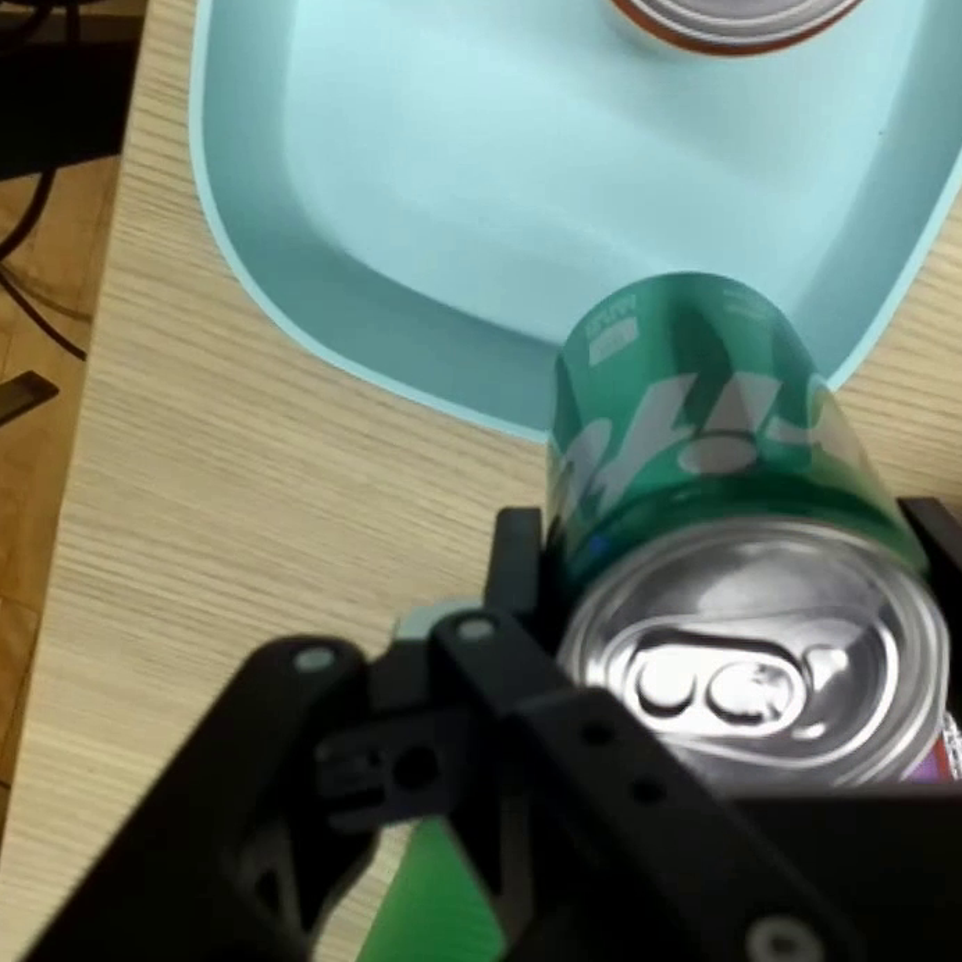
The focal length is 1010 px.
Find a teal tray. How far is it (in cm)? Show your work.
Location: (476, 160)
Endpoints: (202, 200), (951, 200)
Size in pixels = 951 - 202 = 749 px
Physical size ≈ 18.6 cm
Depth = focal length * physical size / size in pixels = 1010 * 18.6 / 749 = 25.1 cm
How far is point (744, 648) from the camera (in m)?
0.135
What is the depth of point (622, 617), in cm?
13.4
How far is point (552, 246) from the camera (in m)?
0.285
